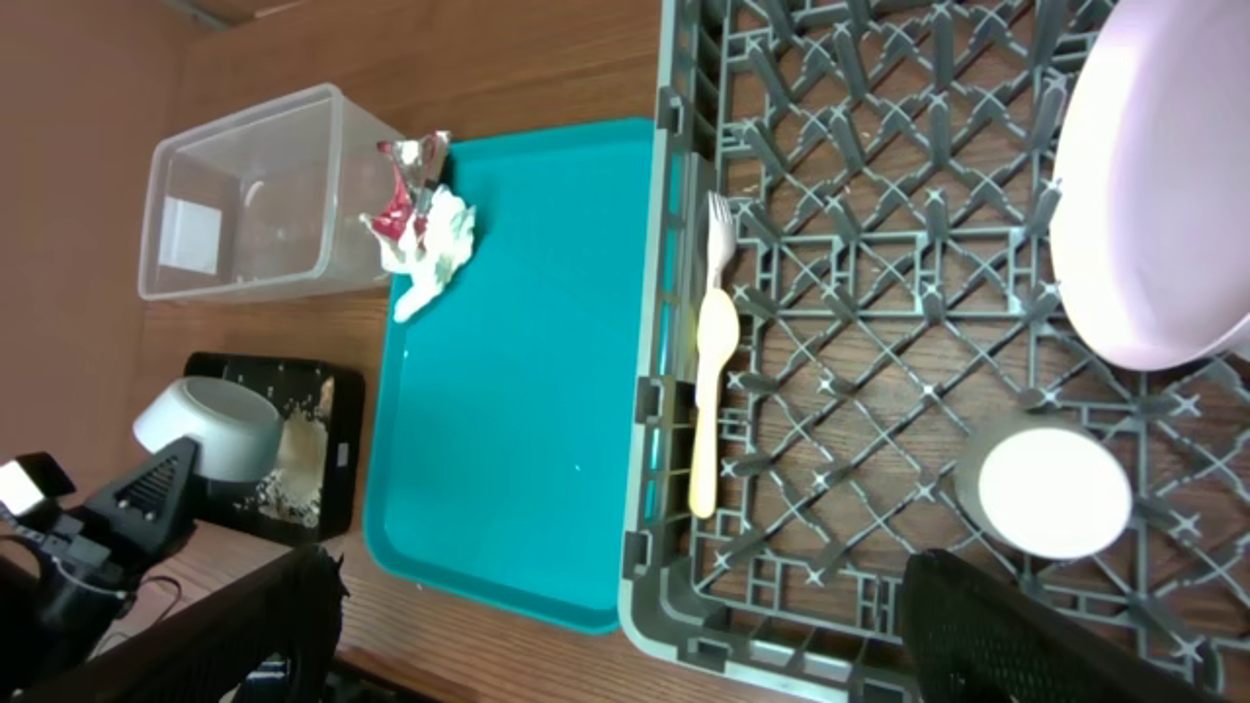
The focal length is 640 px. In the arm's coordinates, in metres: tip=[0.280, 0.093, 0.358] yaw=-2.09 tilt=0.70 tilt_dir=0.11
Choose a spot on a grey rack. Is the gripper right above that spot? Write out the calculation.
Grey rack: pixel (901, 182)
Spot straight below the gripper: (865, 462)
Offset right in the picture ≈ 0.030 m
Offset up in the picture ≈ 0.177 m
Picture right, in the arm's axes = (cos(yaw), sin(yaw)) = (cos(-2.09), sin(-2.09)) = (-0.496, -0.868)
Picture up, in the arm's axes = (-sin(yaw), cos(yaw)) = (0.868, -0.496)
Move = offset right · picture right + offset up · picture up = 0.030 · (-0.496, -0.868) + 0.177 · (0.868, -0.496) = (0.139, -0.114) m
Target = tip + move = (0.280, 0.093) + (0.139, -0.114) = (0.419, -0.021) m
Length of the move = √(0.139² + (-0.114)²) = 0.180 m
Lined up (within 0.02 m)? 0.180 ≥ 0.02, so no
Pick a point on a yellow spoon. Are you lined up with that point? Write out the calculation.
Yellow spoon: pixel (717, 313)
Spot straight below the gripper: (865, 462)
Offset right in the picture ≈ -0.086 m
Offset up in the picture ≈ 0.098 m
Picture right, in the arm's axes = (cos(yaw), sin(yaw)) = (cos(-2.09), sin(-2.09)) = (-0.496, -0.868)
Picture up, in the arm's axes = (-sin(yaw), cos(yaw)) = (0.868, -0.496)
Move = offset right · picture right + offset up · picture up = -0.086 · (-0.496, -0.868) + 0.098 · (0.868, -0.496) = (0.128, 0.026) m
Target = tip + move = (0.280, 0.093) + (0.128, 0.026) = (0.408, 0.119) m
Length of the move = √(0.128² + 0.026²) = 0.131 m
Lined up (within 0.02 m)? 0.131 ≥ 0.02, so no
